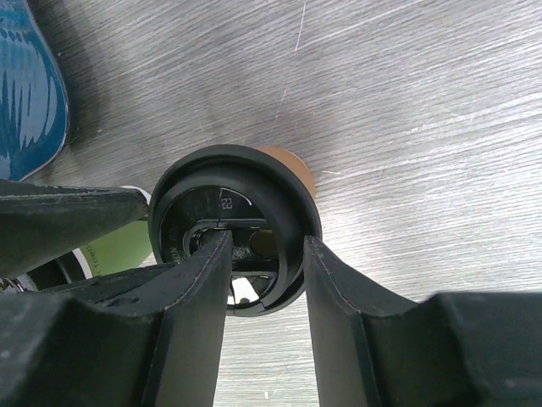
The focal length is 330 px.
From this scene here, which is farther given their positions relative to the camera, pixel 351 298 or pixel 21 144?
pixel 21 144

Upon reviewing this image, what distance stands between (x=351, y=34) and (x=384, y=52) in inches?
0.92

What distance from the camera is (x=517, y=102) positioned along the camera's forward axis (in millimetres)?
192

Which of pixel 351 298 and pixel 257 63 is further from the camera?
pixel 257 63

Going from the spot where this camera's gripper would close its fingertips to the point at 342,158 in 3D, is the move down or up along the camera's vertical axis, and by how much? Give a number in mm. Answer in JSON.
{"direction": "up", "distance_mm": 49}

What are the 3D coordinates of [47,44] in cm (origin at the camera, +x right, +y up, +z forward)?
(-15.3, 10.8, 22.3)

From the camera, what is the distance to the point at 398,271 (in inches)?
9.56

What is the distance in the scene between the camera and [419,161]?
8.48 inches

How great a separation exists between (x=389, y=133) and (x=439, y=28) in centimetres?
6.5

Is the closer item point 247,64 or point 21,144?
point 247,64

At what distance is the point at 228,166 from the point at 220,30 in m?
0.13

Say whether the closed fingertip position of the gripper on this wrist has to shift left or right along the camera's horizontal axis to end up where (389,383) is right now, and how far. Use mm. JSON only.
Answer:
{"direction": "right", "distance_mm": 22}

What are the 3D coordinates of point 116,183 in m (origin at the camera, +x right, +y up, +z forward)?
(-0.134, 0.017, 0.283)

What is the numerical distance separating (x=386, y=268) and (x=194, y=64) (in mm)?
202

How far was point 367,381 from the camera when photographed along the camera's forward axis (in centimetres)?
6.1

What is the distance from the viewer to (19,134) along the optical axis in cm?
27.6

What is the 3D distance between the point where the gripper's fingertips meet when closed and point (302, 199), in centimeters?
2.6

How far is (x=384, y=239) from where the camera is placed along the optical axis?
23.8 cm

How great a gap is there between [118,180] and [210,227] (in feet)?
0.56

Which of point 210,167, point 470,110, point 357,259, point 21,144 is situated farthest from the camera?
point 21,144

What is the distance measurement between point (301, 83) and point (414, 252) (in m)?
0.14

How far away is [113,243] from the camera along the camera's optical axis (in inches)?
8.01

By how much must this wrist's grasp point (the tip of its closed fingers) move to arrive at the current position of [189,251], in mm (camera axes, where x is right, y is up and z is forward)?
(-36, -5, 7)

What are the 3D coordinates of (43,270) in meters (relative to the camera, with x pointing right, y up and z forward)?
(-0.119, -0.035, 0.171)

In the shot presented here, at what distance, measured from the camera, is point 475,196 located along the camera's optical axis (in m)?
0.21

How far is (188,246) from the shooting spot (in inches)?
6.10

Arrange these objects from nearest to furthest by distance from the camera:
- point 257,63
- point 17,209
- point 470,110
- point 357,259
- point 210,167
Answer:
1. point 17,209
2. point 210,167
3. point 470,110
4. point 257,63
5. point 357,259
